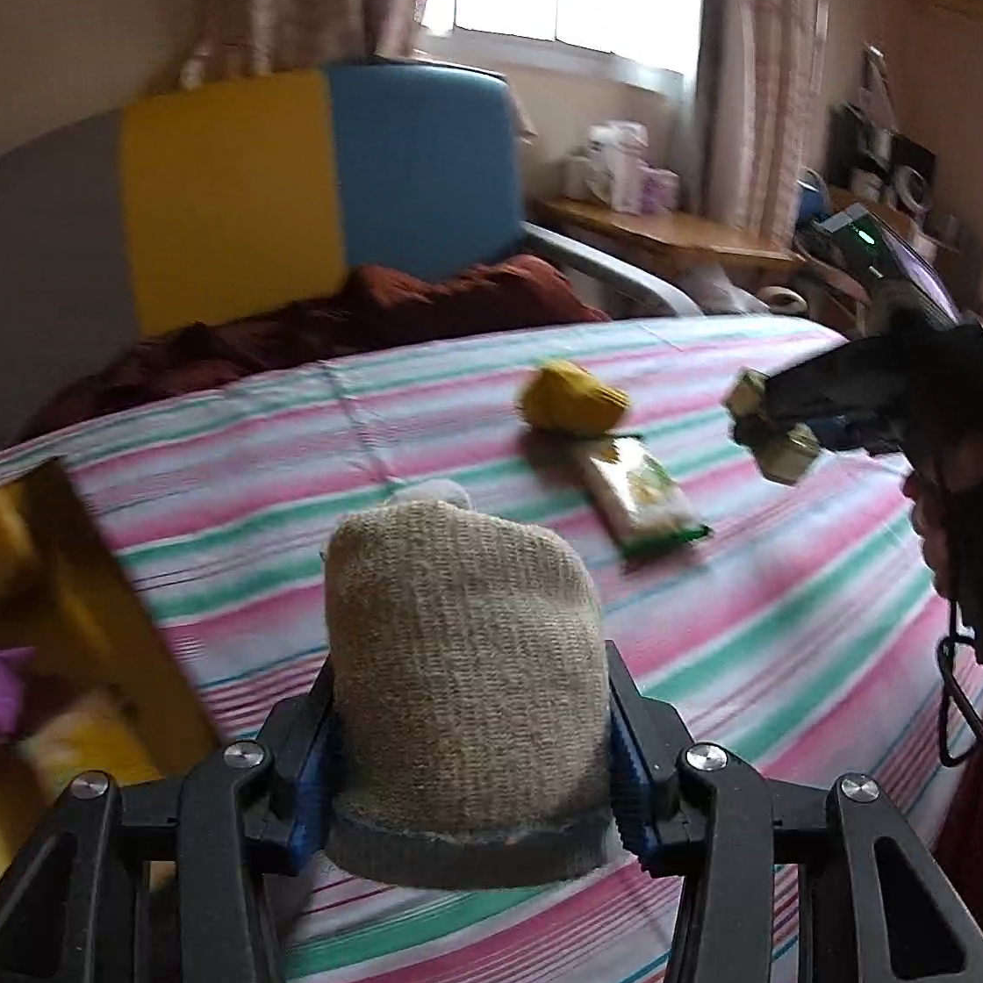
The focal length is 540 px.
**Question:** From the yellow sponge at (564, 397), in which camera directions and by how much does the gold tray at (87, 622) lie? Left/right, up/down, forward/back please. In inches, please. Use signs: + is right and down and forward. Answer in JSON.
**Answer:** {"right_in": -10.6, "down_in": 5.3, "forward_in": -4.7}

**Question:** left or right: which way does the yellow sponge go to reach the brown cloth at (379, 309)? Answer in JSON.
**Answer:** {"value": "left"}

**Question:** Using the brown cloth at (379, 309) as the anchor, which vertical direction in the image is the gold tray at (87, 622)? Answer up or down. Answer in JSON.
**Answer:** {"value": "down"}

